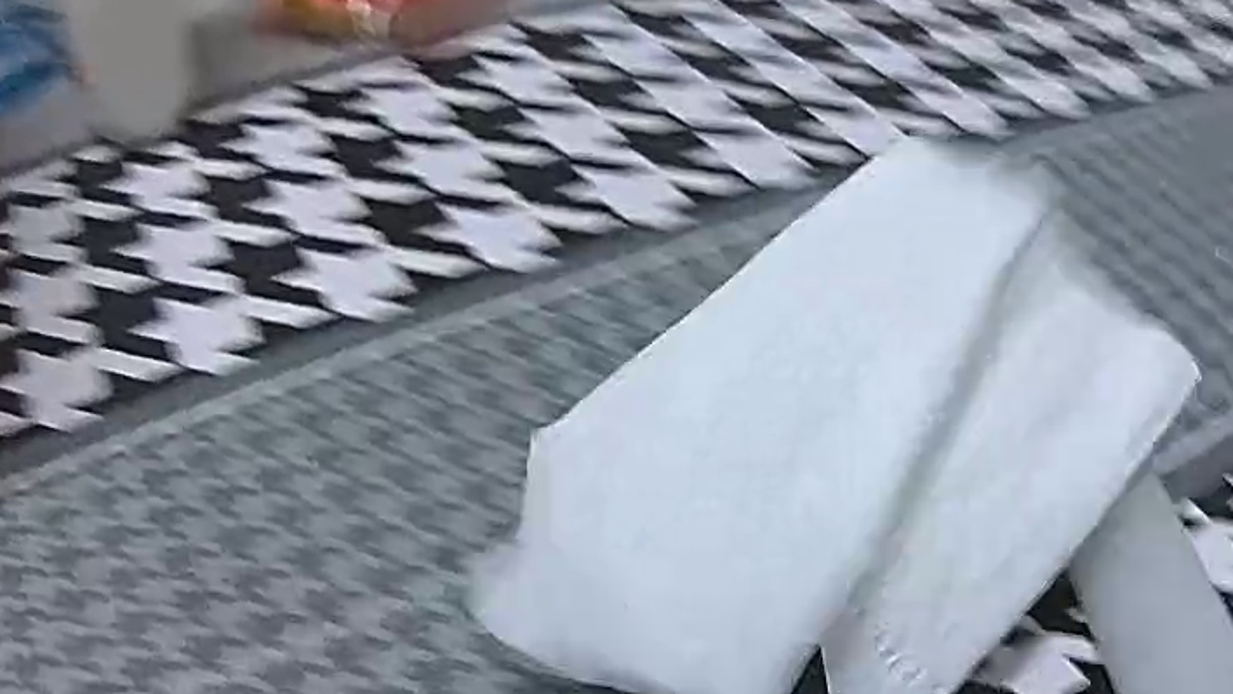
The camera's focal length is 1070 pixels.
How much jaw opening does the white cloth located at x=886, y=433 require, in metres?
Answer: Maybe 0.064 meters.
